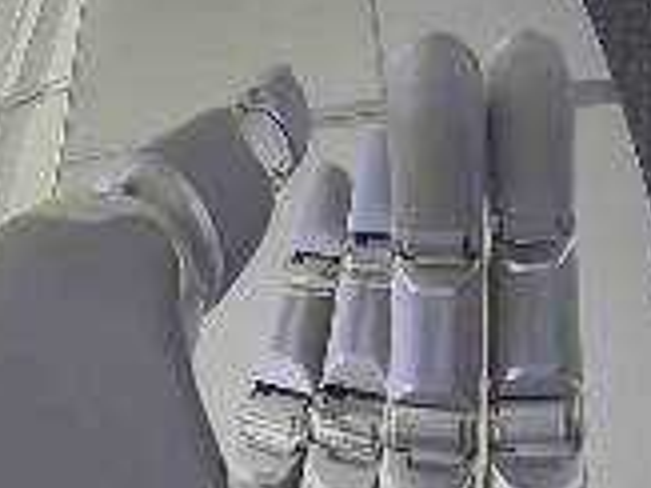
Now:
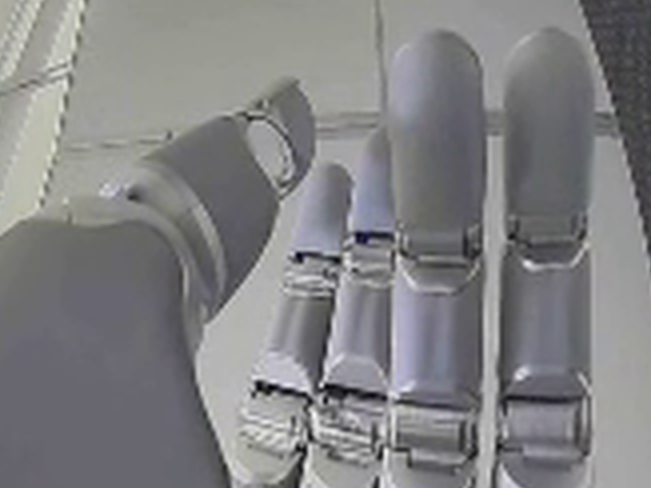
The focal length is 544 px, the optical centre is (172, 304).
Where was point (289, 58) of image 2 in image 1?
[283, 47]
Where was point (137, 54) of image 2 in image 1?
[136, 61]
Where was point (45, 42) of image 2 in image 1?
[43, 57]
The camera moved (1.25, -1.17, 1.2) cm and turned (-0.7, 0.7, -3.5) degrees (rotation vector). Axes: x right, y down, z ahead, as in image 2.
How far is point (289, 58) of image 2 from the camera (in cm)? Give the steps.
Match in image 1: (283, 47)
Lens distortion: too large to triangulate
Estimated depth ≈ 132.7 cm
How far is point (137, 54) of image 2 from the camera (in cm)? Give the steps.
Match in image 1: (136, 61)
Lens distortion: too large to triangulate
Estimated depth ≈ 159.0 cm
